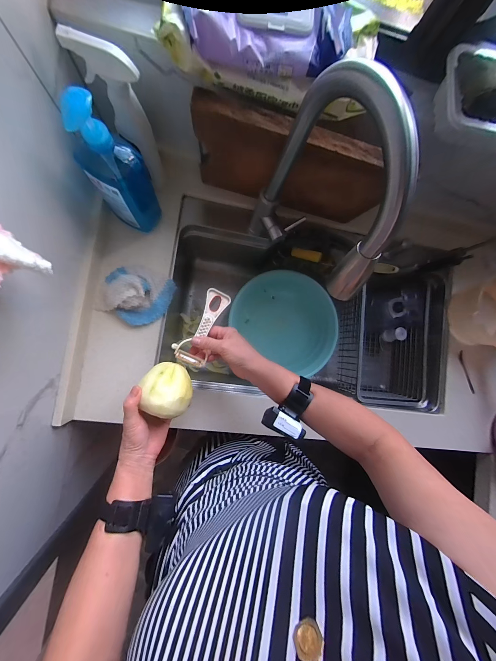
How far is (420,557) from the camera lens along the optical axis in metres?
0.209

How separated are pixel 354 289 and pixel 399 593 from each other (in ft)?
1.043

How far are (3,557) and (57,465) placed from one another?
14.0 cm

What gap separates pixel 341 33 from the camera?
12.48 inches

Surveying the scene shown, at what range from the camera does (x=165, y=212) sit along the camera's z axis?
21.93 inches

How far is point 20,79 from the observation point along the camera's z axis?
298 mm

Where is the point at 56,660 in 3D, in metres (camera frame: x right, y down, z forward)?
(-0.202, 0.348, 0.261)

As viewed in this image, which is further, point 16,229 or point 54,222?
point 54,222

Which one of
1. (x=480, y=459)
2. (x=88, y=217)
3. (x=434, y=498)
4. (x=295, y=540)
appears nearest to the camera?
(x=295, y=540)

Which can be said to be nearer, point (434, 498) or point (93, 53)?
point (434, 498)

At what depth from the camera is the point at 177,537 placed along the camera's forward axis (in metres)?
0.341

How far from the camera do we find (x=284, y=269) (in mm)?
720

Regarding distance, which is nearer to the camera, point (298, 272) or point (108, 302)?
point (108, 302)

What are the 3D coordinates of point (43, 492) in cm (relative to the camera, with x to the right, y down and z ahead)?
(-39.7, 31.2, 47.6)

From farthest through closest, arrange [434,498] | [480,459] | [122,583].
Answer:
[480,459] > [122,583] > [434,498]

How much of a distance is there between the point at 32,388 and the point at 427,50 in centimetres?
81.6

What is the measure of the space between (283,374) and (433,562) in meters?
0.255

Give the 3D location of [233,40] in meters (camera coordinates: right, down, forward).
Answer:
(-0.017, -0.354, 0.293)

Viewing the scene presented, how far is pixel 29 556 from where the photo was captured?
455mm

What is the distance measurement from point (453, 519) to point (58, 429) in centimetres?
63.4

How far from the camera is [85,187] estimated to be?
0.450 meters

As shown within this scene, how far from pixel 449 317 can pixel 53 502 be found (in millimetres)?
1081

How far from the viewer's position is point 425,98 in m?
0.412
